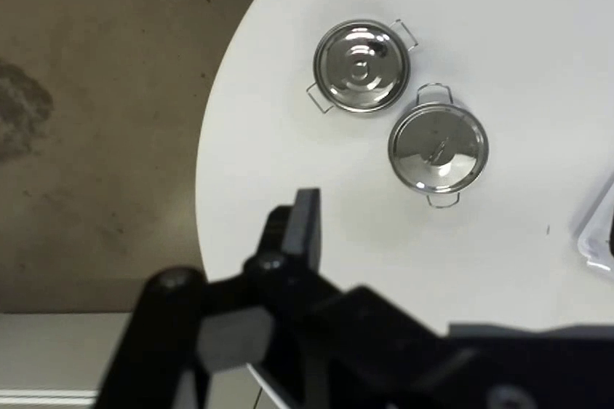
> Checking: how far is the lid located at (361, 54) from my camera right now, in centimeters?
That's 54.6 cm.
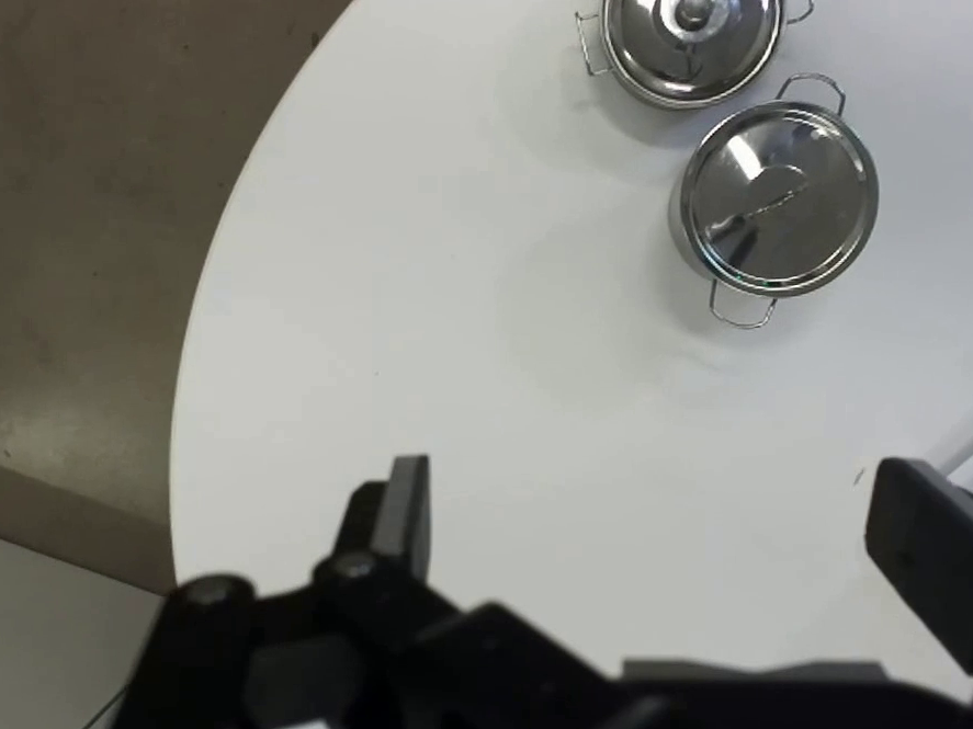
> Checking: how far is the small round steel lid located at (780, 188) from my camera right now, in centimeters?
That's 41.2 cm.
